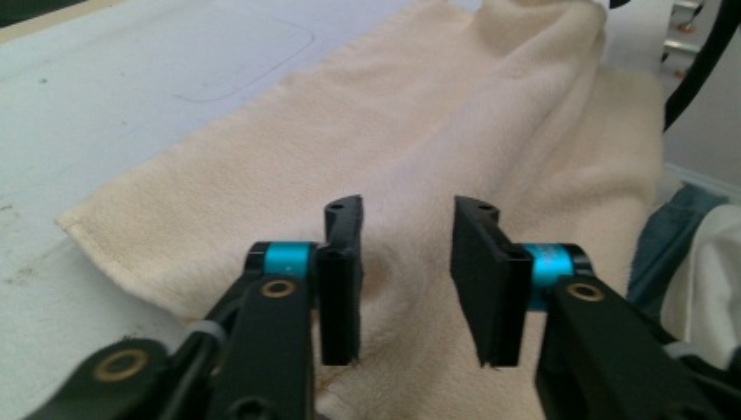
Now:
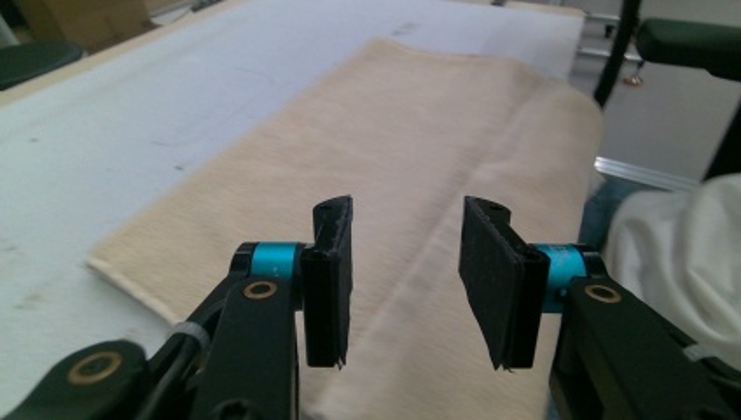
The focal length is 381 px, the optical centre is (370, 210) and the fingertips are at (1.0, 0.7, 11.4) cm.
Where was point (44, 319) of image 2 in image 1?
[36, 300]
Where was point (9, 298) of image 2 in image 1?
[0, 269]
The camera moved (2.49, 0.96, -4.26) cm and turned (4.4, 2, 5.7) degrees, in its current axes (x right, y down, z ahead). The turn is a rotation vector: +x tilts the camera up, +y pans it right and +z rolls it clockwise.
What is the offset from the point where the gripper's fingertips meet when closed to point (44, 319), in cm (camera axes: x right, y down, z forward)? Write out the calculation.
In image 1: (36, 300)
Lens distortion: small
Corrected for the turn = (36, 300) rotated by (-4.4, -2, -5.7) degrees = (16, 371)
Parallax in y = 371 - 319 = 52 px
Pixels from centre = 371 - 210 = 161 px
Depth = (focal length * move down - pixels from centre * move ahead) / parallax = (381 * 0.96 - 161 * (-4.26)) / 52 = (365.76 - (-685.86)) / 52 = 1051.62 / 52 = 20.2 cm
Right of the camera ≈ -17.5 cm
Down from the camera ≈ 5.9 cm
Offset = (right, down, depth) - fingertips = (-17.5, 5.9, 20.2) - (1.0, 0.7, 11.4) = (-18.5, 5.2, 8.8) cm
If I closed now, would that point be between the fingertips? no
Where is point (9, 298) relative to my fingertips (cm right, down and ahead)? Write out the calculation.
In image 1: (0, 269)
Lens distortion: small
Corrected for the turn = (0, 269) rotated by (-4.4, -2, -5.7) degrees = (-25, 342)
Parallax in y = 342 - 298 = 44 px
Pixels from centre = 342 - 210 = 132 px
Depth = (focal length * move down - pixels from centre * move ahead) / parallax = (381 * 0.96 - 132 * (-4.26)) / 44 = (365.76 - (-562.32)) / 44 = 928.08 / 44 = 21.1 cm
Right of the camera ≈ -20.2 cm
Down from the camera ≈ 4.9 cm
Offset = (right, down, depth) - fingertips = (-20.2, 4.9, 21.1) - (1.0, 0.7, 11.4) = (-21.2, 4.2, 9.7) cm
If I closed now, would that point be between the fingertips? no
